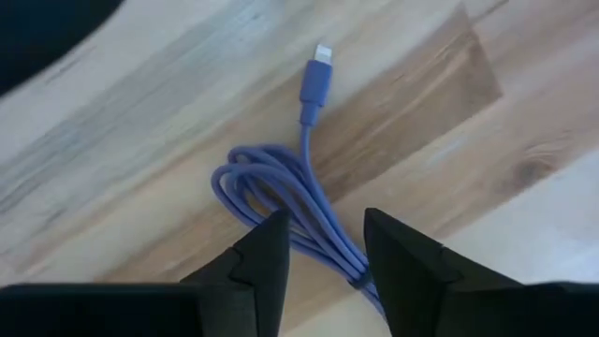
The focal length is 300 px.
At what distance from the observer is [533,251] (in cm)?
14.8

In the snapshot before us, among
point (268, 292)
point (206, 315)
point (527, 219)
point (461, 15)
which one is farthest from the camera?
point (527, 219)

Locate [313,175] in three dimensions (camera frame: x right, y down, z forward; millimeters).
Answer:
(5, 2, 119)

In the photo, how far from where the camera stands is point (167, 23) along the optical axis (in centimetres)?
11.2

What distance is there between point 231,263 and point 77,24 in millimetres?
110

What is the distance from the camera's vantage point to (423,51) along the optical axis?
0.121 meters

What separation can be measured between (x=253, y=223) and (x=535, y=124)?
0.130 meters

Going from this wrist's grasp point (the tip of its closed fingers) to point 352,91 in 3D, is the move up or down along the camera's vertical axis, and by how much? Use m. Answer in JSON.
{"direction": "up", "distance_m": 0.052}

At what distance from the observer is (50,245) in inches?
5.16

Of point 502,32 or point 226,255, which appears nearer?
point 226,255

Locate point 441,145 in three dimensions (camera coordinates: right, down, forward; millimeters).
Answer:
(61, -11, 131)

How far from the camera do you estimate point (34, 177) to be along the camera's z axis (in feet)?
0.405

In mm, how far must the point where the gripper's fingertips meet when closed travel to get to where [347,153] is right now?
35

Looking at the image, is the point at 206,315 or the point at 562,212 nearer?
the point at 206,315

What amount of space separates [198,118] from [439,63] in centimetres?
10.0

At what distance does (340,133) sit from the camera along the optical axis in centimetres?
12.7

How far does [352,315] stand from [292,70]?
0.393 feet

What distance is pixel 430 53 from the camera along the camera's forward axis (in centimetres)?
12.1

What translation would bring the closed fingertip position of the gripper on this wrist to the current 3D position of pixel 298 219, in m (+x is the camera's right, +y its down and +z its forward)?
(-0.012, 0.001, 0.016)

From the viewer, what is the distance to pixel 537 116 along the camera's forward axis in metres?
0.131

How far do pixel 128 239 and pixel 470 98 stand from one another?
160 millimetres

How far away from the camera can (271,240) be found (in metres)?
0.079

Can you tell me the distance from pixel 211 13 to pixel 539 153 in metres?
0.152

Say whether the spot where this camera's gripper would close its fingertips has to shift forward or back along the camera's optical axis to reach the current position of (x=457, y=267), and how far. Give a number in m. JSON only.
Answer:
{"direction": "back", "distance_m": 0.045}

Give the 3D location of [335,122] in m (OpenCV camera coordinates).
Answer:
(0.014, -0.020, 0.126)

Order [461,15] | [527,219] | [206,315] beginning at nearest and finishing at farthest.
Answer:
1. [206,315]
2. [461,15]
3. [527,219]

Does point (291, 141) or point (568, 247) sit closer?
point (291, 141)
